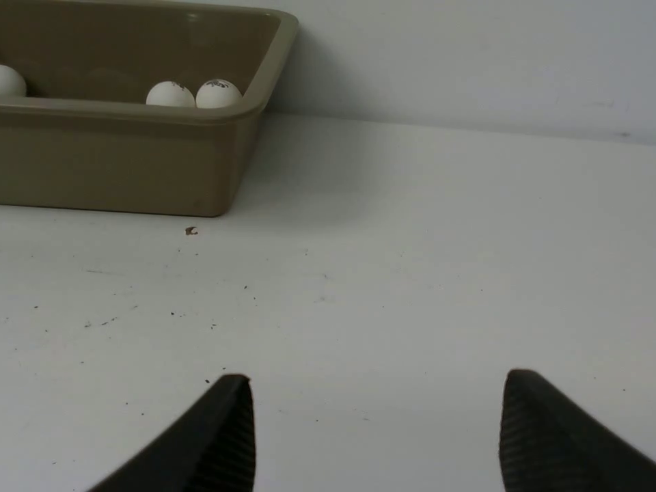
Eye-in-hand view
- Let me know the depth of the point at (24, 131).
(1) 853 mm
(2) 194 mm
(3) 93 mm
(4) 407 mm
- (4) 407 mm
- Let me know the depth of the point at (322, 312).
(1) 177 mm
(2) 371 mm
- (2) 371 mm
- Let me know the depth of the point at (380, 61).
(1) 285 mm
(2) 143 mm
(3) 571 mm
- (3) 571 mm
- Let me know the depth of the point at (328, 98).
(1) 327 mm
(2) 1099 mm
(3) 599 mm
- (3) 599 mm
